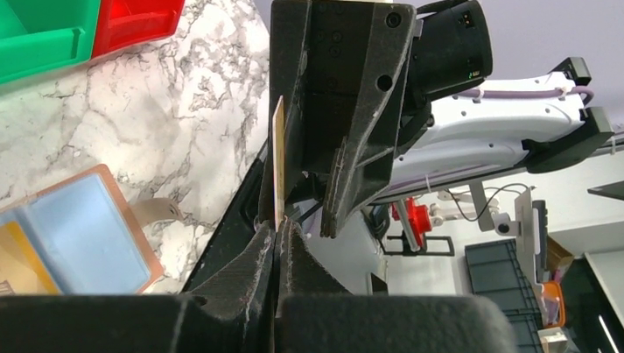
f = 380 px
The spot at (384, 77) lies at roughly 19 centimeters from the camera.
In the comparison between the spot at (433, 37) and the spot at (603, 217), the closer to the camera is the spot at (433, 37).
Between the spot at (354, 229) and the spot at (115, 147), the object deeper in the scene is the spot at (354, 229).
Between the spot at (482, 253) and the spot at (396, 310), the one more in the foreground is the spot at (396, 310).
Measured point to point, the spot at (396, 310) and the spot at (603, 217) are 372 centimeters apart.
